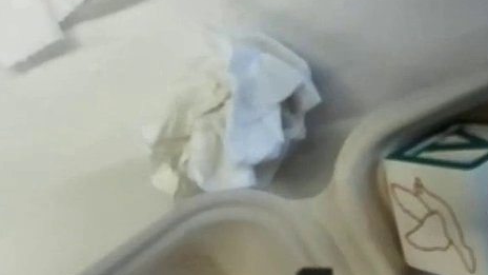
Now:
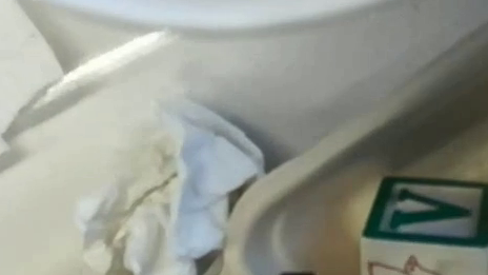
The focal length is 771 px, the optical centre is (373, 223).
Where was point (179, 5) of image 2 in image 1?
out of view
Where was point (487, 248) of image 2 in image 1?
moved
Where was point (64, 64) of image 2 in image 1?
out of view
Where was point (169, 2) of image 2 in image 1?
out of view
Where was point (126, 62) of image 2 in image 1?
out of view
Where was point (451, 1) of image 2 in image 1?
out of view
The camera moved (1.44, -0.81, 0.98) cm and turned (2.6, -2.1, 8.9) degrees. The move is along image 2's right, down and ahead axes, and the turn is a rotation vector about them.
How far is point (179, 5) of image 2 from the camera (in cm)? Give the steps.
In image 1: out of view, so can't triangulate
Depth ≈ 7.0 cm
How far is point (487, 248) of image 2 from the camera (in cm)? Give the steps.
In image 1: it moved, so can't triangulate
Depth ≈ 16.1 cm
